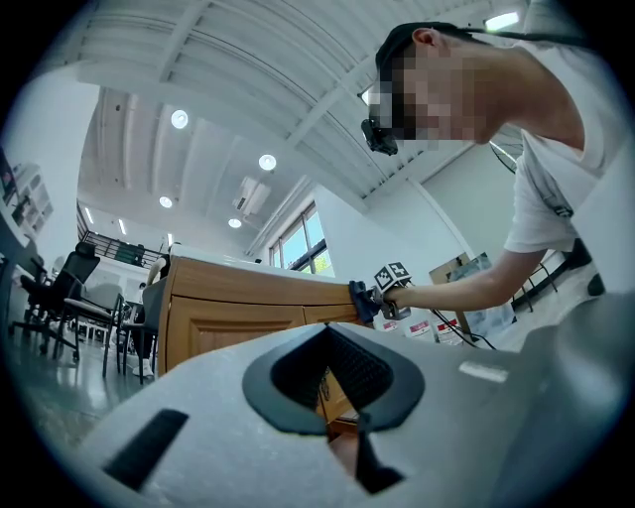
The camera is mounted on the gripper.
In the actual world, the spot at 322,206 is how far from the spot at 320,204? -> Close to 0.14 meters.
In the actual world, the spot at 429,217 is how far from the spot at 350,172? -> Close to 1.57 meters.
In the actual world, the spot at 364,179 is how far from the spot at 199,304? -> Close to 3.05 meters.
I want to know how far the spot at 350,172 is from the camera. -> I'd say 2.48 meters.
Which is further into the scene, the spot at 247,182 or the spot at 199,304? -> That would be the spot at 247,182.
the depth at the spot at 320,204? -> Estimated at 4.36 meters.
